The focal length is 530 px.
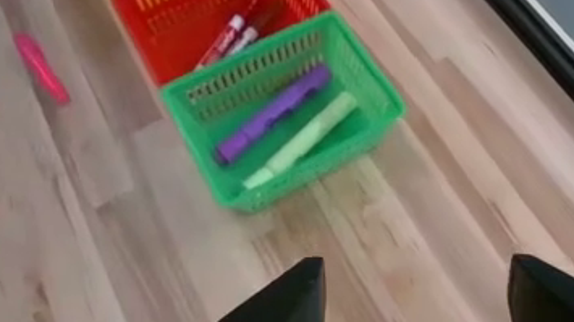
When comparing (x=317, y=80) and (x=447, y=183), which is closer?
(x=447, y=183)

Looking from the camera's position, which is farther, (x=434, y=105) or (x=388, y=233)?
(x=434, y=105)

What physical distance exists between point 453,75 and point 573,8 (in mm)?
1359

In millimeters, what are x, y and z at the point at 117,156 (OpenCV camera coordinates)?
(-138, -3, 461)

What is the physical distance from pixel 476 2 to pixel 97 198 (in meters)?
0.383

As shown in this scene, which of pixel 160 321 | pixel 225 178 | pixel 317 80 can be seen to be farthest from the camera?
pixel 317 80

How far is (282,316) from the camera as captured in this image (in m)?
0.077

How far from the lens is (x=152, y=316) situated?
397 millimetres

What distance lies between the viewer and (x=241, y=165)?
434 mm

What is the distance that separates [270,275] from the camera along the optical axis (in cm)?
39.8

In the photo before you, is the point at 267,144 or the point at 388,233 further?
the point at 267,144

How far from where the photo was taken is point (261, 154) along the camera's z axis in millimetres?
437

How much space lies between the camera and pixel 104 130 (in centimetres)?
47.4

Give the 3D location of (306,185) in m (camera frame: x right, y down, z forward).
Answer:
(0.017, 0.020, 0.427)

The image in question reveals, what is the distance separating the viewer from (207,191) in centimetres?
43.6

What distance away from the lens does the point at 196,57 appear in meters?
0.491

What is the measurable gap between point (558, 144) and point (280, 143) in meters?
0.235

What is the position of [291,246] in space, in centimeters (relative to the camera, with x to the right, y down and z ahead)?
(0.5, 6.6, 40.6)

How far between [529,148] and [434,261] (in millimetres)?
131

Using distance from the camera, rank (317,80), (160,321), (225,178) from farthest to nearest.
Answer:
(317,80) → (225,178) → (160,321)

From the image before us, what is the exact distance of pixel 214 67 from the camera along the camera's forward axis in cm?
41.6

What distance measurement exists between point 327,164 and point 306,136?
0.040 meters

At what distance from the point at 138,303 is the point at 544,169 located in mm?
336
